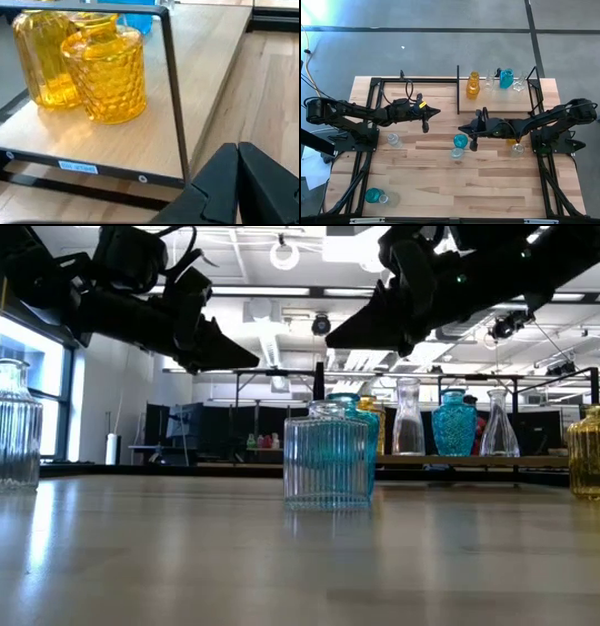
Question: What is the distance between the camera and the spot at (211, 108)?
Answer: About 0.330m

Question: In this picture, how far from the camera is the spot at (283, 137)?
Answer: About 0.338m

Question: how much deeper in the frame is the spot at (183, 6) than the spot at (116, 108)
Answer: About 0.258m

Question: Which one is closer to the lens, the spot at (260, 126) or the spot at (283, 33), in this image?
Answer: The spot at (260, 126)

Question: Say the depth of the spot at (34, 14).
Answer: About 0.320m

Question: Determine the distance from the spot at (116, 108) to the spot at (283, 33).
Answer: About 0.372m

